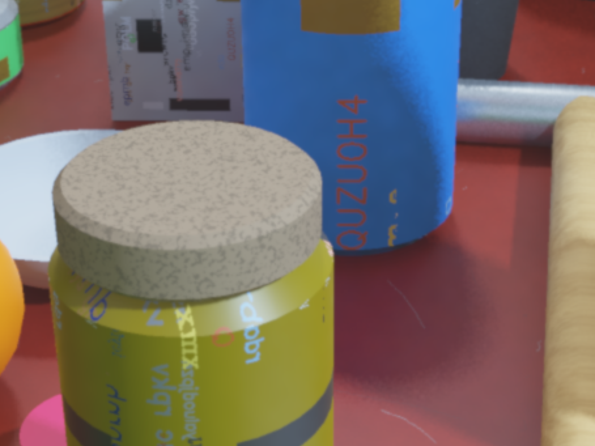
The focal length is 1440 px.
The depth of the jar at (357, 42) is 48.3 cm.
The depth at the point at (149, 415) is 28.7 cm.
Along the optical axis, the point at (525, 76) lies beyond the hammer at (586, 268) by 20.3 cm.
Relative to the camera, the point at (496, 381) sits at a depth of 46.0 cm.
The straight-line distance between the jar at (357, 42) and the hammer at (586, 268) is 10.7 cm.
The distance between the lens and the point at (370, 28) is 48.1 cm.
